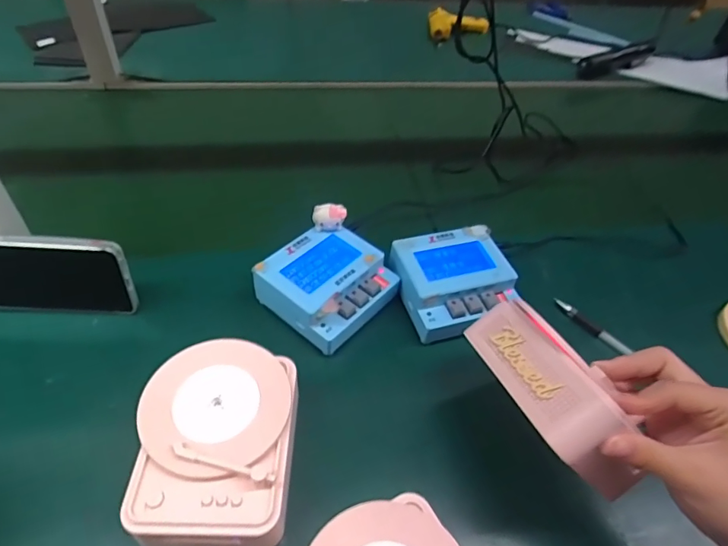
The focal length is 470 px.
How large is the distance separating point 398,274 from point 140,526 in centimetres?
28.3

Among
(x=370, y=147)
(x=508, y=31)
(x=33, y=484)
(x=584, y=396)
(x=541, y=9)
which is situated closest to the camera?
(x=584, y=396)

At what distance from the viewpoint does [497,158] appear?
66.1 cm

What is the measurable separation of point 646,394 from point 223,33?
3.231ft

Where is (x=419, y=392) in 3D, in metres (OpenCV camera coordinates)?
(0.051, 0.109, 0.429)

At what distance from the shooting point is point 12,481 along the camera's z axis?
389mm

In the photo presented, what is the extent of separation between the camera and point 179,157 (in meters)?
0.87

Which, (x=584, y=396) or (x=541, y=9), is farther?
(x=541, y=9)

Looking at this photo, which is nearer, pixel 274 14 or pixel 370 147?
pixel 370 147

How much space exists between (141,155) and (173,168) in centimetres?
5.9

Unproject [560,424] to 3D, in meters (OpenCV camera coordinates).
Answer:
(0.115, 0.089, 0.273)

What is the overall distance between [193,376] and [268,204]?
1.874ft

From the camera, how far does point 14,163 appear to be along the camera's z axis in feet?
2.57

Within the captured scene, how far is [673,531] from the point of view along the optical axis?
334 millimetres

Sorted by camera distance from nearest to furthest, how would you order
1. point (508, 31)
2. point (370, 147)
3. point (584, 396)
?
point (584, 396)
point (370, 147)
point (508, 31)

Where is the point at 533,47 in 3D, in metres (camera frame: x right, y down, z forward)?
(0.362, -0.482, 0.998)

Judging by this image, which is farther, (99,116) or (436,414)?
(99,116)

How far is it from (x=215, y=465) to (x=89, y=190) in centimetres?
74.0

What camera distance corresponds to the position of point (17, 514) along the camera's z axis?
1.248 ft

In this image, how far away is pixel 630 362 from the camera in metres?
0.31

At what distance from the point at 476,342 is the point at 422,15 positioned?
97.6 centimetres

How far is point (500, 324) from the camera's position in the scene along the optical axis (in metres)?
0.34

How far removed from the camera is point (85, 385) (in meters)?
0.43
